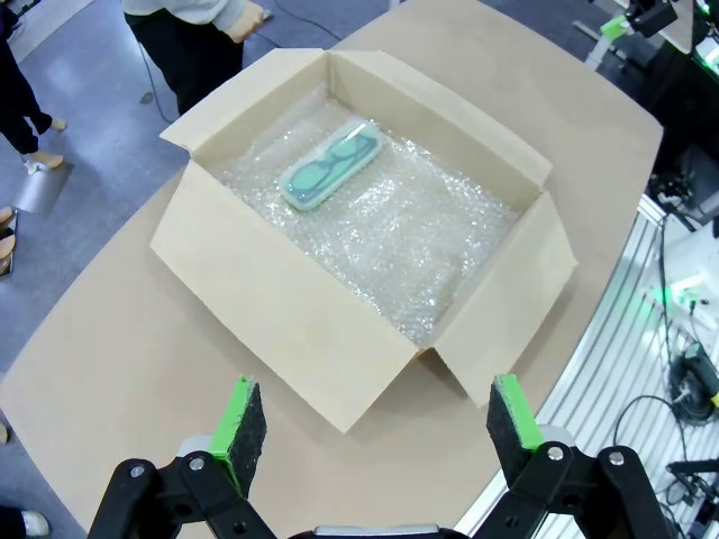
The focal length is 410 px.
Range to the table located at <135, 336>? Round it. 47 cm.
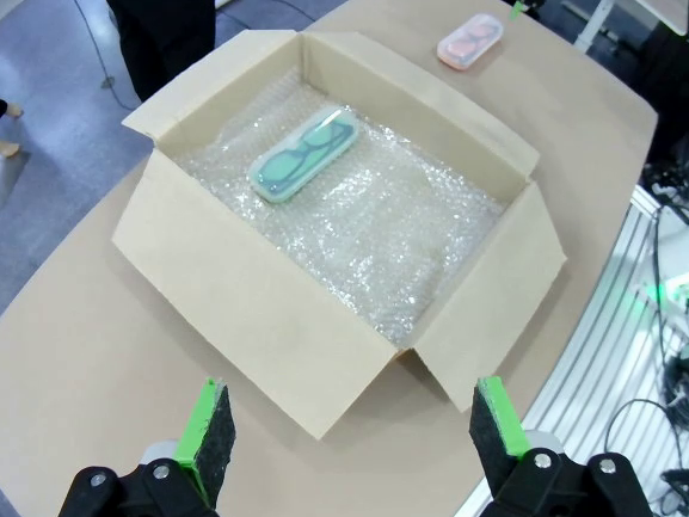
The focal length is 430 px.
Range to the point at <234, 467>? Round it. 42 cm.
